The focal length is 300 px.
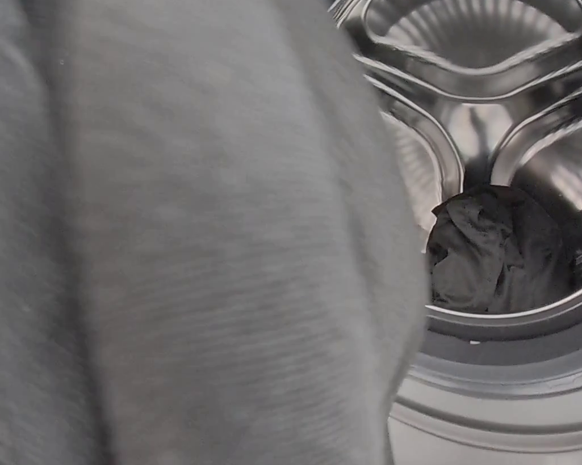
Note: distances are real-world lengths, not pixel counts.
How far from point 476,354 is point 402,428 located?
12.4 cm

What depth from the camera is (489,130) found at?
362 millimetres

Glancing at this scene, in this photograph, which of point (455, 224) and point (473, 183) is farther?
point (473, 183)

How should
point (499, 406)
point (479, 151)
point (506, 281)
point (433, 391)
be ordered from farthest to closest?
1. point (479, 151)
2. point (506, 281)
3. point (433, 391)
4. point (499, 406)

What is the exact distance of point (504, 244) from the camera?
293mm

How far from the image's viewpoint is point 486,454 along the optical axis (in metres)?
0.206

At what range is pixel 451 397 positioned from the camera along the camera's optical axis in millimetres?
220

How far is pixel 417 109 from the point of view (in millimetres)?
415

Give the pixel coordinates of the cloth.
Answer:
(156, 245)

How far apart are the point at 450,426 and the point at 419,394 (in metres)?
0.046

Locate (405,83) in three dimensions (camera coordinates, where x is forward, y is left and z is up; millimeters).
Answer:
(413, -165, 218)

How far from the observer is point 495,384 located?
0.190 m

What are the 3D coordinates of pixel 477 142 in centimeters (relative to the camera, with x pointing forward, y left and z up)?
(37.6, -25.0, 13.0)

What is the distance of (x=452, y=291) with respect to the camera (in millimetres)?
290

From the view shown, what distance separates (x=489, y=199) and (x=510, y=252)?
7.4 cm

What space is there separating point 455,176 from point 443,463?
36.8cm

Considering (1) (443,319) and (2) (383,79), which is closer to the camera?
(1) (443,319)

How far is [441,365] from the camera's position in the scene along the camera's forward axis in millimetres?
224
